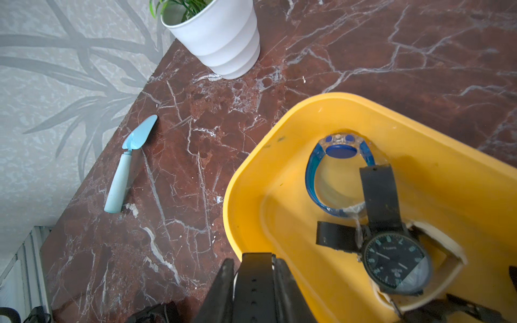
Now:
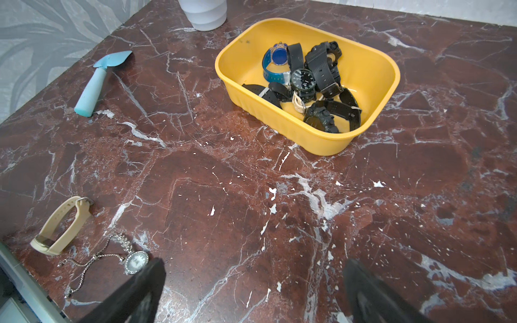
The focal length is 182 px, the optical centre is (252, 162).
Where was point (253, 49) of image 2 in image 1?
[292, 142]
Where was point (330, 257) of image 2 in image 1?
out of view
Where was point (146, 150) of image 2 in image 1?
[161, 282]
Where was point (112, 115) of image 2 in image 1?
[137, 213]
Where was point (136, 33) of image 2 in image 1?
[162, 87]
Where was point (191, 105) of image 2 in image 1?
[210, 217]
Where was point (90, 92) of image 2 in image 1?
[115, 188]
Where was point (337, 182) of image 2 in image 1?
out of view
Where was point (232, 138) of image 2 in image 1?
hidden
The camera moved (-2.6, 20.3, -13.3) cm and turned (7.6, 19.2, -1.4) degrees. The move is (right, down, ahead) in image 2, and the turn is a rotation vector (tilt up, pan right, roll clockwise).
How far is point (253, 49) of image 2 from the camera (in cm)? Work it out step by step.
Match in image 1: (292, 142)
Lens distortion: small, but non-square pixels can throw off triangulation
Depth by eye ≈ 33.9 cm
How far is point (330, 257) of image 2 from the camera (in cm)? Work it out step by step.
Match in image 1: out of view, so can't triangulate
Depth by eye ≈ 21.2 cm
